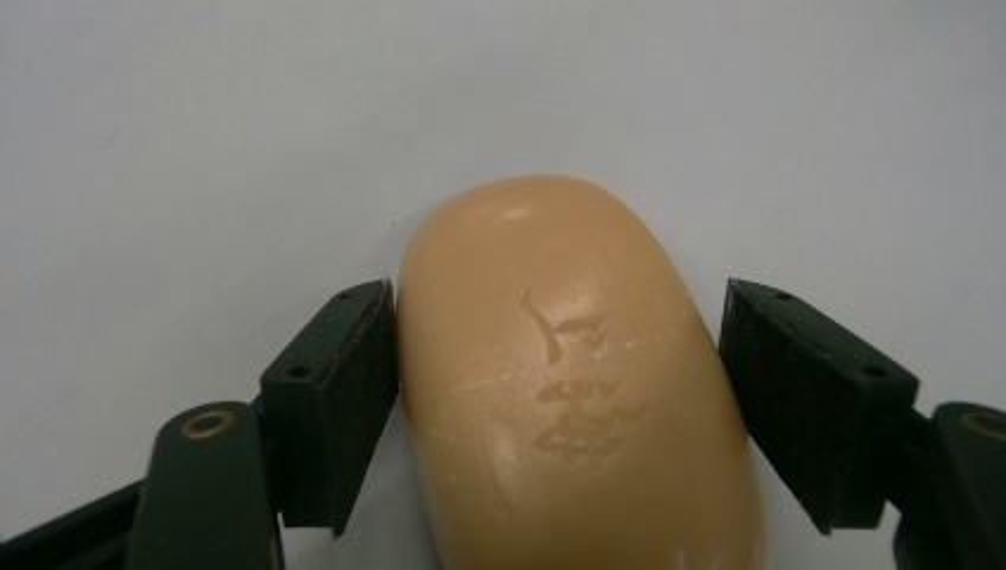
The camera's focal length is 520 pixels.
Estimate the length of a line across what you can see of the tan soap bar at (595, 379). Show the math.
Physical span ≈ 5.1 cm
Edge pixels: (406, 409), (718, 361)
Span in the image = √((718 - 406)² + (409 - 361)²) = 316 px
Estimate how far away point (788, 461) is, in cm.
7.6
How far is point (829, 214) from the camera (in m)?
0.127
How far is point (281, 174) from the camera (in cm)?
13.0
